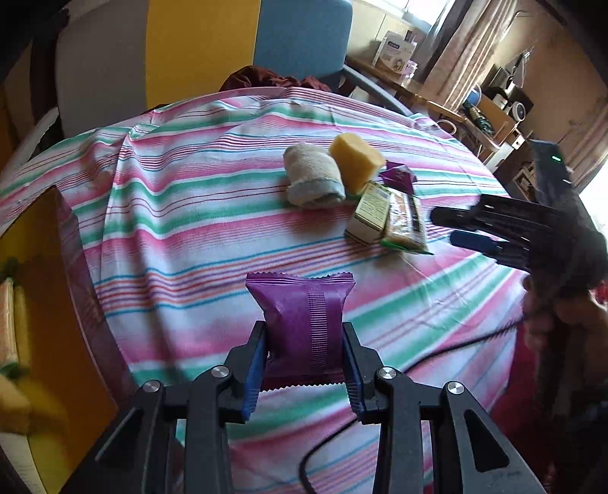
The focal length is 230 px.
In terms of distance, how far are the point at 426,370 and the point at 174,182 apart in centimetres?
31.4

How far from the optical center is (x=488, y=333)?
218mm

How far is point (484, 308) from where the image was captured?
23.7 centimetres

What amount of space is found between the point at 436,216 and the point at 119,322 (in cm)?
28.7

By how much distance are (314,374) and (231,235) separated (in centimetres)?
14.0

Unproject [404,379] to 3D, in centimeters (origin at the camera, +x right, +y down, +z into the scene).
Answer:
(3.6, 4.0, 6.9)

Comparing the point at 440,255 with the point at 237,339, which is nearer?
the point at 237,339

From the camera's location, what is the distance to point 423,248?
0.220 metres

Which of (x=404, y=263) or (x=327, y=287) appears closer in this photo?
(x=327, y=287)

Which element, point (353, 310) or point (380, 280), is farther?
point (380, 280)

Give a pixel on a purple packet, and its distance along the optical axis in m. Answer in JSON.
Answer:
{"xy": [304, 323], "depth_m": 0.105}

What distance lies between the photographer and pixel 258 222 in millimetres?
212

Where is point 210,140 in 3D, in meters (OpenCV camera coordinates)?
(-0.118, -0.162, 0.254)

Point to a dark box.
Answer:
(81, 273)

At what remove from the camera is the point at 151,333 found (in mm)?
141

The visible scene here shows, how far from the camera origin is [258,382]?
8.4 centimetres

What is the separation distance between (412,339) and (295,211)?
0.168 metres

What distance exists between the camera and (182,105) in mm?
325

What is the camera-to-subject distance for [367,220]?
0.209 metres
